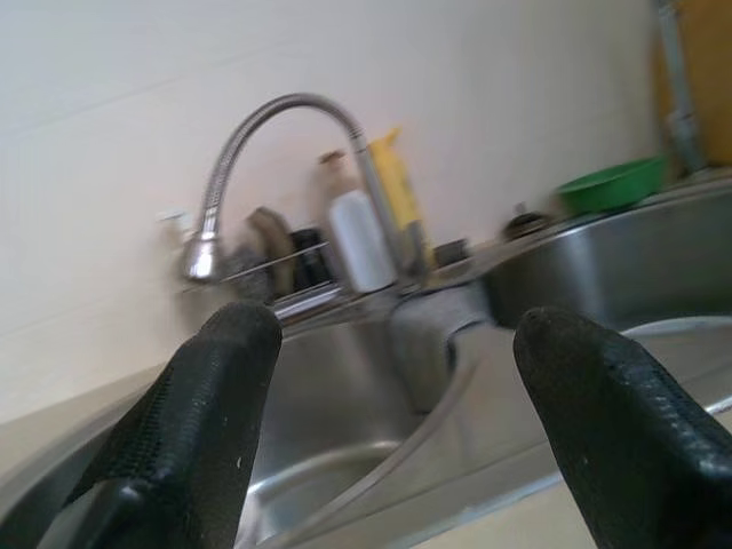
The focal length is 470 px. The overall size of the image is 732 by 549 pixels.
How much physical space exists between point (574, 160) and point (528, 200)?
11.3 centimetres

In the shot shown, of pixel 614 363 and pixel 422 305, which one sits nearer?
pixel 614 363

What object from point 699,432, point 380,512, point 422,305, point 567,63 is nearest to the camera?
point 699,432

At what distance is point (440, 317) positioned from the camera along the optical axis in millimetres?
436

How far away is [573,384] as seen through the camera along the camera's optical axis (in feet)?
0.259

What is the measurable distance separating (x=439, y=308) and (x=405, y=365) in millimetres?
77

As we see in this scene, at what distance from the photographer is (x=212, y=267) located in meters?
0.399

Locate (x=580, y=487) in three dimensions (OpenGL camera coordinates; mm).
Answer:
(37, -37, -80)

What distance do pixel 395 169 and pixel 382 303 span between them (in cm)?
18.6

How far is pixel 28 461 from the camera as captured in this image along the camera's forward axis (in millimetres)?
454

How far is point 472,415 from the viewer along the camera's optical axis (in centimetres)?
25.9

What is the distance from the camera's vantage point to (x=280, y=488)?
53.0 cm

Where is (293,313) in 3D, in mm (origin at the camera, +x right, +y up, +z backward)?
(-97, -51, -600)

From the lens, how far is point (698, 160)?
66.3 centimetres

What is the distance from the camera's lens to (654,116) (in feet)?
2.532

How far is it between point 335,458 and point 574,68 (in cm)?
70.9

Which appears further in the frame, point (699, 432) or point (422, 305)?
point (422, 305)

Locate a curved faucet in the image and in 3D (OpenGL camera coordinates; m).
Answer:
(254, 119), at (-0.114, 0.155, -0.462)
